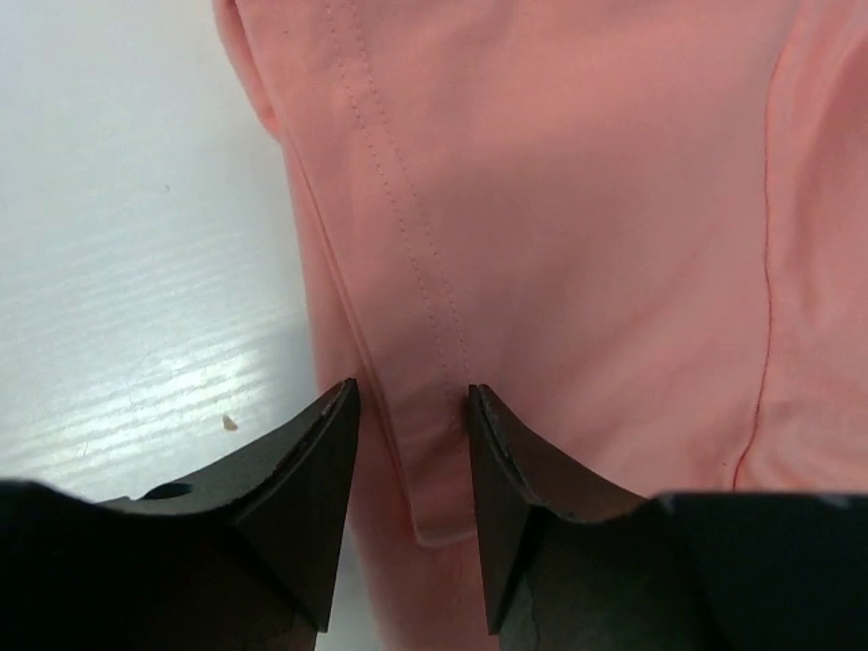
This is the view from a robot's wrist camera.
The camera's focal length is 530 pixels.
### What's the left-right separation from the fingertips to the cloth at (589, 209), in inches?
That's 1.9 in to the right.

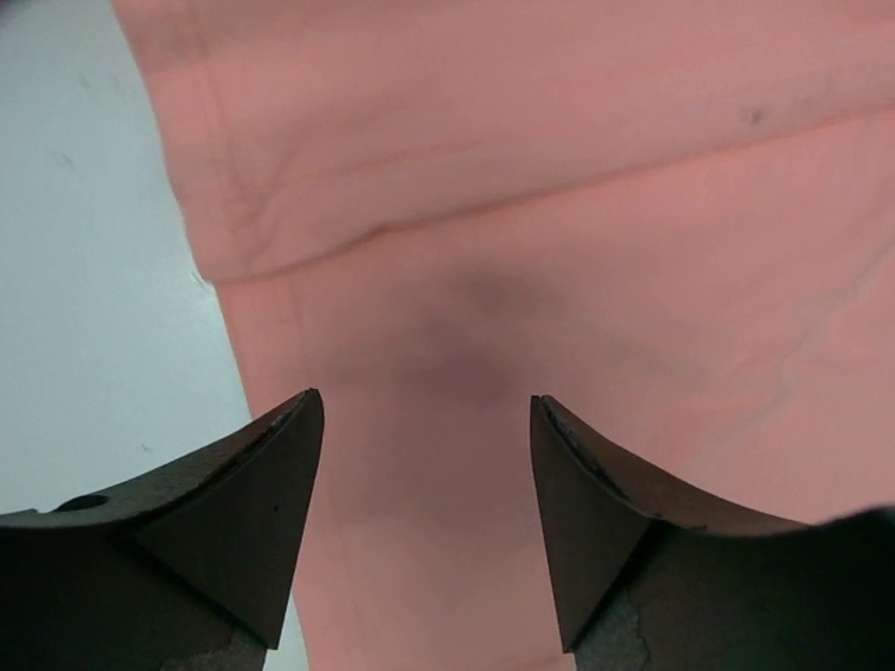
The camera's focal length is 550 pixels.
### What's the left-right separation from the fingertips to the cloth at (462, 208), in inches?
That's 0.4 in to the right.

